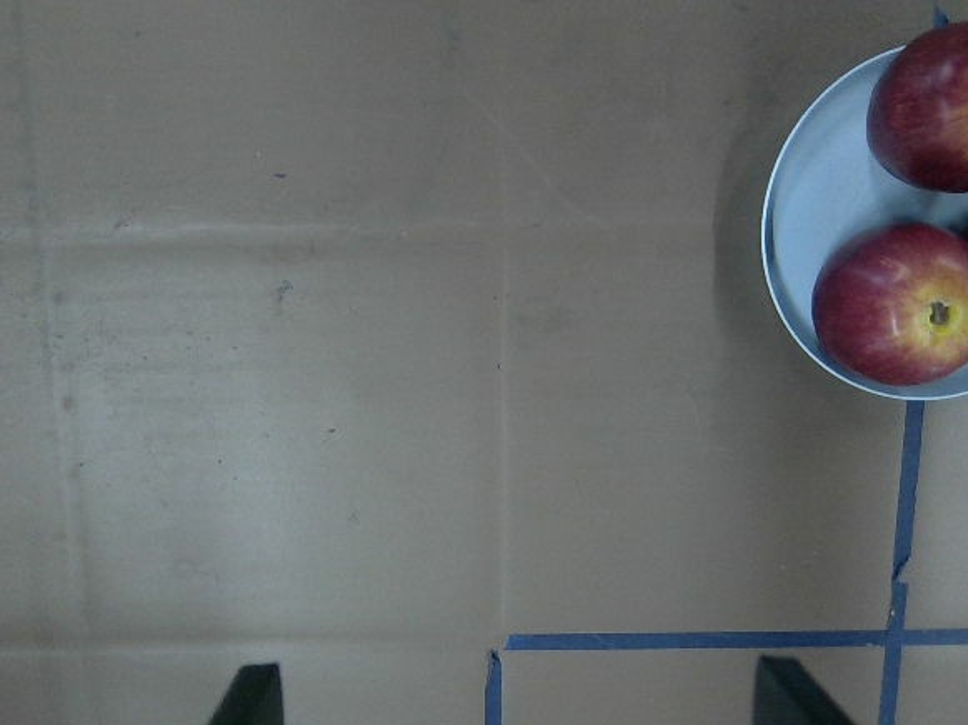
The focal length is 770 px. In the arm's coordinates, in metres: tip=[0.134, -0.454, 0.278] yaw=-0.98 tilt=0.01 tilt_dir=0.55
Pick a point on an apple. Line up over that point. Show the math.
Apple: at (898, 295)
Spot straight below the gripper: (482, 459)
Gap right in the image ≈ 0.192 m
Gap up in the image ≈ 0.085 m
Image right, in the arm's axes = (cos(yaw), sin(yaw)) = (cos(-0.98), sin(-0.98)) = (0.557, -0.830)
Image up, in the arm's axes = (-sin(yaw), cos(yaw)) = (0.830, 0.557)
Move = gap right · image right + gap up · image up = 0.192 · (0.557, -0.830) + 0.085 · (0.830, 0.557) = (0.177, -0.112) m
New position = tip + move = (0.134, -0.454) + (0.177, -0.112) = (0.311, -0.566) m
Distance to move = √(0.177² + (-0.112)²) = 0.209 m
Already lined up (within 0.02 m)? 0.209 ≥ 0.02, so no
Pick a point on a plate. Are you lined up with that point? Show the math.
Plate: at (828, 192)
Spot straight below the gripper: (482, 459)
Gap right in the image ≈ 0.186 m
Gap up in the image ≈ 0.143 m
Image right, in the arm's axes = (cos(yaw), sin(yaw)) = (cos(-0.98), sin(-0.98)) = (0.557, -0.830)
Image up, in the arm's axes = (-sin(yaw), cos(yaw)) = (0.830, 0.557)
Move = gap right · image right + gap up · image up = 0.186 · (0.557, -0.830) + 0.143 · (0.830, 0.557) = (0.222, -0.075) m
New position = tip + move = (0.134, -0.454) + (0.222, -0.075) = (0.356, -0.529) m
Distance to move = √(0.222² + (-0.075)²) = 0.234 m
Lined up (within 0.02 m)? 0.234 ≥ 0.02, so no
